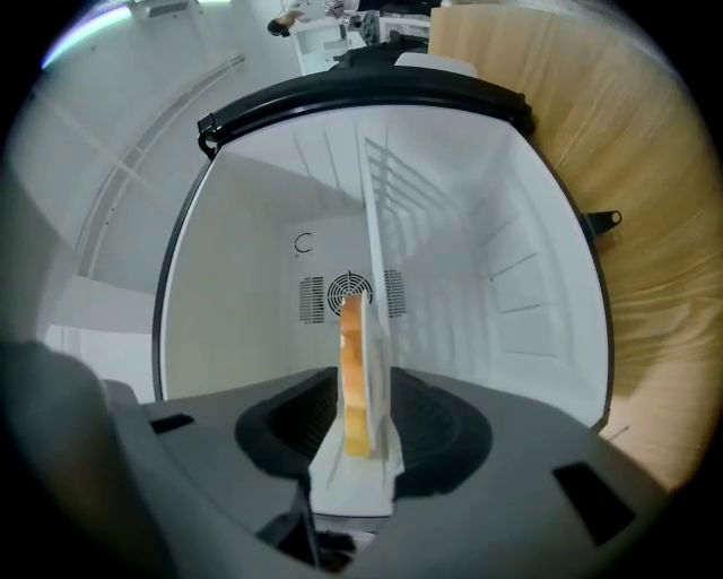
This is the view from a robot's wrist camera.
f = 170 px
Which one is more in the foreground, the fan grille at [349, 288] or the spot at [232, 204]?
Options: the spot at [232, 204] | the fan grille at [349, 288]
the spot at [232, 204]
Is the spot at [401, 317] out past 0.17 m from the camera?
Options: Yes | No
Yes
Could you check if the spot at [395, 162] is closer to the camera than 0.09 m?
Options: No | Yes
No
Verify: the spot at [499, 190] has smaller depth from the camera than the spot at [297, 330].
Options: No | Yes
Yes
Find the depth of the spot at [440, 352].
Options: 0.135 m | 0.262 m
0.262 m
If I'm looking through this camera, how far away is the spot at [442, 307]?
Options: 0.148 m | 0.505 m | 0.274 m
0.274 m
